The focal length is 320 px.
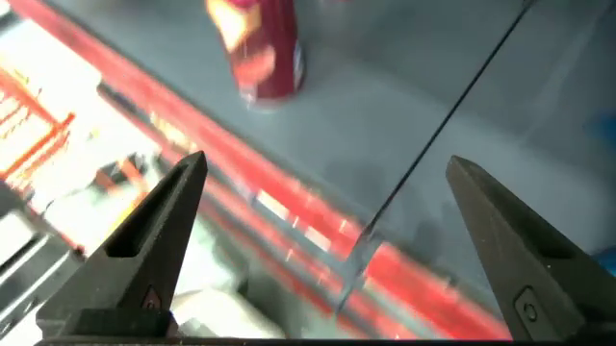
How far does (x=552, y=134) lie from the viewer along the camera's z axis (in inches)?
10.48

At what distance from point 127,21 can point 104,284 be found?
0.416m

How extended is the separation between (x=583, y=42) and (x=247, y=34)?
0.324m

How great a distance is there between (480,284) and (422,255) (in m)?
0.042

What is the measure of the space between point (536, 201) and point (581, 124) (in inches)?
3.56

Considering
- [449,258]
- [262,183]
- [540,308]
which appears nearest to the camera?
[540,308]

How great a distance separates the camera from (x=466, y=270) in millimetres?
223

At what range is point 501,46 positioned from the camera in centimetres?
31.2

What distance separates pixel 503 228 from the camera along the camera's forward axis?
8.8 cm

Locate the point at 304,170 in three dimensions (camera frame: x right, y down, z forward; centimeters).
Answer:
(-0.3, -0.2, 26.6)

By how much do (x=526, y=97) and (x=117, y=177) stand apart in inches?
52.71

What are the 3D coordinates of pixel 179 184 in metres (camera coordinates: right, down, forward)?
(-0.043, 0.003, 0.104)

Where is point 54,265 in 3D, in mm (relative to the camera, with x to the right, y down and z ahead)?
(-286, 104, 351)

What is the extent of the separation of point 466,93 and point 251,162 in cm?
20.7

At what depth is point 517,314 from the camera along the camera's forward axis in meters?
0.082

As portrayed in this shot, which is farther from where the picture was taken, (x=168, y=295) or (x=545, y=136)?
(x=545, y=136)

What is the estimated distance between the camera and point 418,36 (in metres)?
0.325

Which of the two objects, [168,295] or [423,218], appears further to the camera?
[423,218]

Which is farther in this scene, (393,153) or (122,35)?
(122,35)

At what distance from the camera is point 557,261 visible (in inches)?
2.95

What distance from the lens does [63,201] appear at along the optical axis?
4.021 ft

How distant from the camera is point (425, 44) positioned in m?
0.319

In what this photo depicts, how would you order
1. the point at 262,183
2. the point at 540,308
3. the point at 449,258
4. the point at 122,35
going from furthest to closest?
1. the point at 122,35
2. the point at 262,183
3. the point at 449,258
4. the point at 540,308
